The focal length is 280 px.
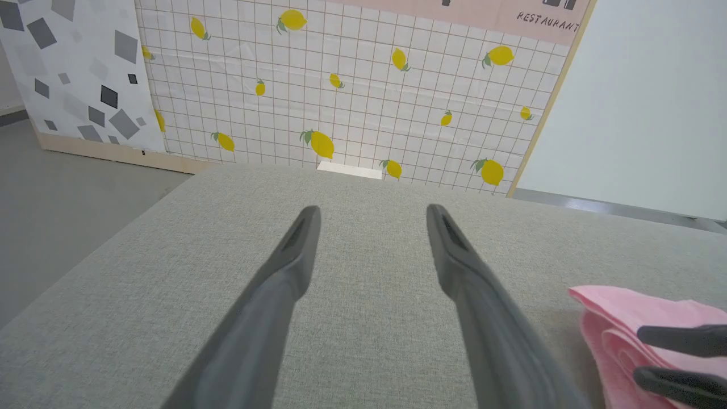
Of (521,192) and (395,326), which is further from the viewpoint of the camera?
(521,192)

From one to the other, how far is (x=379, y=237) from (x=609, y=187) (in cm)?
130.2

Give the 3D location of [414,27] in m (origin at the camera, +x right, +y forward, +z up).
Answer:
(0.146, 0.759, 0.459)

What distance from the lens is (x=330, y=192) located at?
39.6 centimetres

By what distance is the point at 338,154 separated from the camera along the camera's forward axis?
969 mm

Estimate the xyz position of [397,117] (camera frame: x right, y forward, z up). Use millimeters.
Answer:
(115, 888, 244)

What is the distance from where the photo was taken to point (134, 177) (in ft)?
3.33

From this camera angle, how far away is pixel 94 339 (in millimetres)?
193

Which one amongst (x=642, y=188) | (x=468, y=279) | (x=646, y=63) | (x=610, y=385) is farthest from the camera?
(x=642, y=188)

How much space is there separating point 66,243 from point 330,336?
0.94m

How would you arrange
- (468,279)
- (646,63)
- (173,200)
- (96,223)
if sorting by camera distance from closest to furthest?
1. (468,279)
2. (173,200)
3. (96,223)
4. (646,63)

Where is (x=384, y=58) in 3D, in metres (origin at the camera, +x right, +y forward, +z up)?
(0.066, 0.803, 0.394)

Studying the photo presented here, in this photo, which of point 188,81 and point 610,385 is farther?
point 188,81

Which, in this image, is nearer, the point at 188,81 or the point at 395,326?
the point at 395,326

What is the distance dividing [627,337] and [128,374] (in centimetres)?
34.1

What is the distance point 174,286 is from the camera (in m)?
0.24

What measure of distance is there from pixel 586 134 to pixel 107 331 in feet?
4.50

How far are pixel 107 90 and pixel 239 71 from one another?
0.49 metres

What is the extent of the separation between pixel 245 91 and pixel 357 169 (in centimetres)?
44.0

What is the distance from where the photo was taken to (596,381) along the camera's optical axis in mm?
200

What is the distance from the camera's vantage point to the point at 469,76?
810 millimetres

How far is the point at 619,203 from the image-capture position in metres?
1.16

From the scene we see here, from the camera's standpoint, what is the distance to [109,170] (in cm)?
103.0
